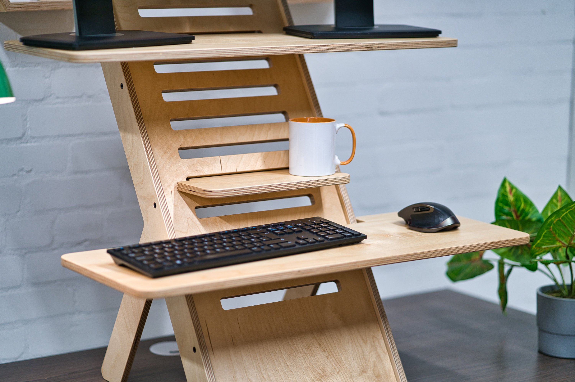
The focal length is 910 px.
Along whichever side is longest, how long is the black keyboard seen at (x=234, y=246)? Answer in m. 0.4 meters
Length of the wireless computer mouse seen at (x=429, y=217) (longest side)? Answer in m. 0.1 meters
